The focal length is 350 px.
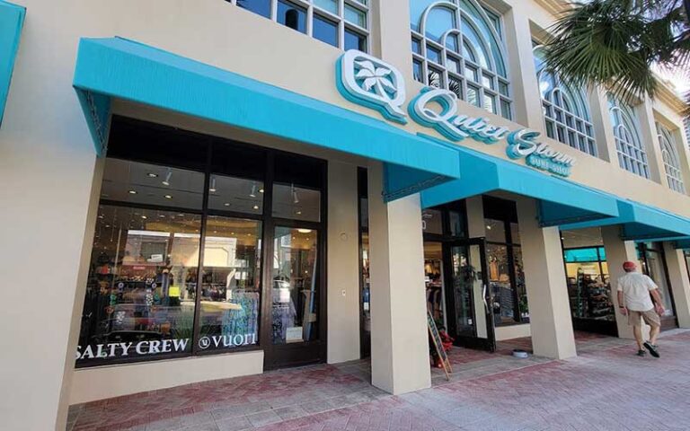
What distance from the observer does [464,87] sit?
701 cm

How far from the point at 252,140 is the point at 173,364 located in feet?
11.7

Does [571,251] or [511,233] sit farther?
[571,251]

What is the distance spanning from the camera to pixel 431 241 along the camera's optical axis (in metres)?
8.06

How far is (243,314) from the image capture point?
18.5 ft

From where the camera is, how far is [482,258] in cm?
739

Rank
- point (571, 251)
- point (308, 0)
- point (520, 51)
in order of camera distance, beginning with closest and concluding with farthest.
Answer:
1. point (308, 0)
2. point (520, 51)
3. point (571, 251)

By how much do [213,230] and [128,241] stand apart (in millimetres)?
1183

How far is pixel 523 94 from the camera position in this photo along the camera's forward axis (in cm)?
751

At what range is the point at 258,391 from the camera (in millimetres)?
4566

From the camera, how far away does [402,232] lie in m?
4.91

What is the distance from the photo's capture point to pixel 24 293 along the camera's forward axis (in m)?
2.77

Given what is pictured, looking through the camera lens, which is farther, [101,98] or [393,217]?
[393,217]

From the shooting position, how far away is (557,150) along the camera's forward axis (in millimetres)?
7617

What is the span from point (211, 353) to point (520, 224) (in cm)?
626

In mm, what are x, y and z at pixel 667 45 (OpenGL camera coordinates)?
(5445, 2878, -5832)

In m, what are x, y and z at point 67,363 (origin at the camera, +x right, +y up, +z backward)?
(-2.39, -1.27, -2.97)

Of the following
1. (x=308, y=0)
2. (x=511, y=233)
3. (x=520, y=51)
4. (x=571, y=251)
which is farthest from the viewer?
(x=571, y=251)

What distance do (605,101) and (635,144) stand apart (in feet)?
10.5

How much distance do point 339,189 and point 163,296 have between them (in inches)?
137

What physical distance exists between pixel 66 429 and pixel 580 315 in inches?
470

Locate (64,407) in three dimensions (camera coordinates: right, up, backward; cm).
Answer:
(-244, -167, -300)
